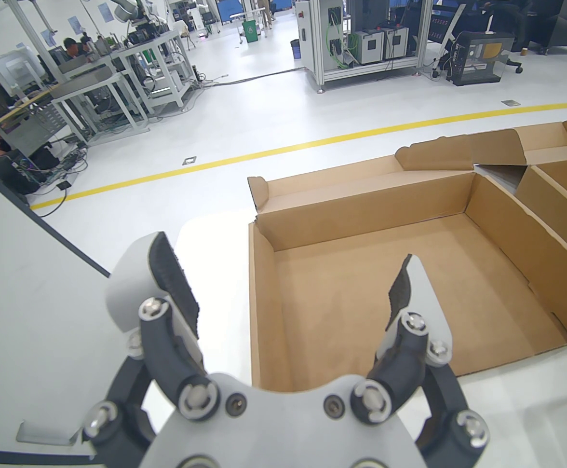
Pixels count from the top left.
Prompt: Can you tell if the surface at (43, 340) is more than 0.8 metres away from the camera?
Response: No.

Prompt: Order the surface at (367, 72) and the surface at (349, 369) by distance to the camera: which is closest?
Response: The surface at (349, 369).

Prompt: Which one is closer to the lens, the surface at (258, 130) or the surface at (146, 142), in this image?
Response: The surface at (258, 130).

